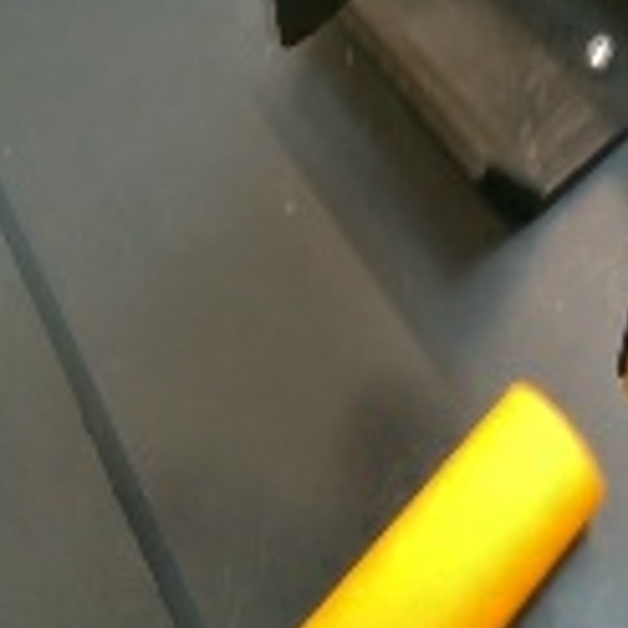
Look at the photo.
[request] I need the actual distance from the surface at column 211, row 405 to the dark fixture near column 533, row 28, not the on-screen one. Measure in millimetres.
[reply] ~156mm
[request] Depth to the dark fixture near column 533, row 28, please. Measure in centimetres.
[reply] The camera is 28.8cm from the dark fixture near column 533, row 28.
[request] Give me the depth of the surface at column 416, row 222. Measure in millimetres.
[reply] I'd estimate 267mm.
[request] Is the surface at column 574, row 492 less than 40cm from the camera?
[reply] yep
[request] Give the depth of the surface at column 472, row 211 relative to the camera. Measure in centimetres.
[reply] It's roughly 26.5cm from the lens.
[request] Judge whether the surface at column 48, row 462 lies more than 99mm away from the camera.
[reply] yep
